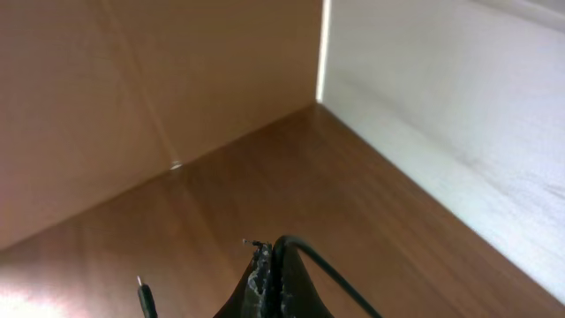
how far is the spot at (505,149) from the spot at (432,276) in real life 9.7 inches
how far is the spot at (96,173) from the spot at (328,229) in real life 18.4 inches
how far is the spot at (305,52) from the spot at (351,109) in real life 7.0 inches
